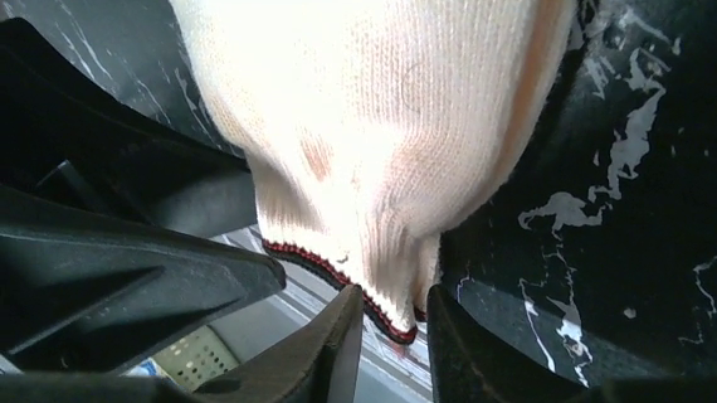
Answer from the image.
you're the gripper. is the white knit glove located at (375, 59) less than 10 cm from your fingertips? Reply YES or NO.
YES.
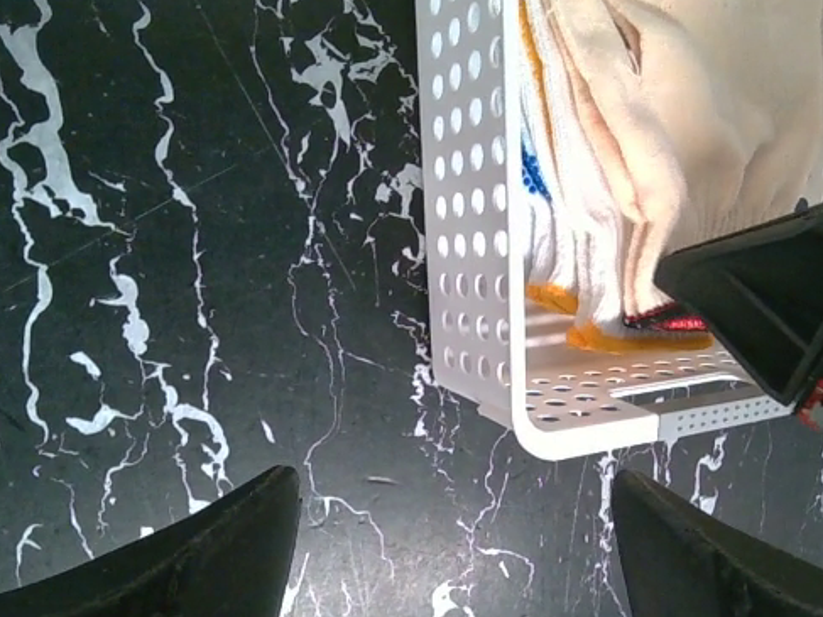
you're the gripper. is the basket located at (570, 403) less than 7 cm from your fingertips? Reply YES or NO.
NO.
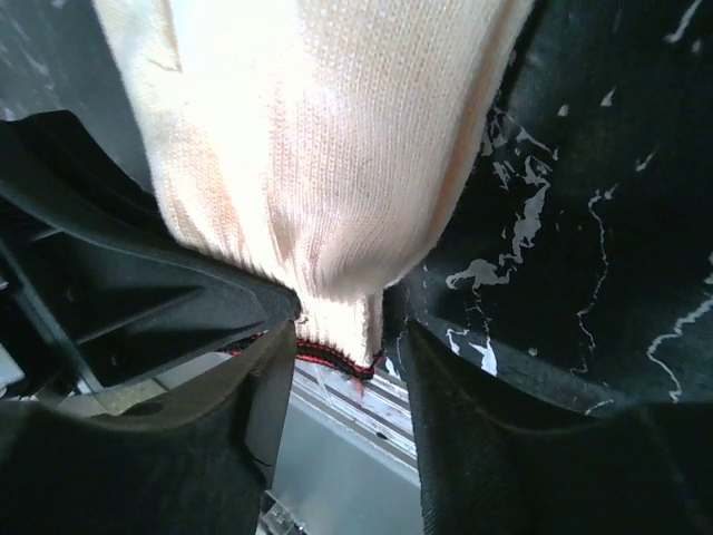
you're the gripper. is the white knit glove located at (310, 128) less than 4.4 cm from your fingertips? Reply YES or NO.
NO.
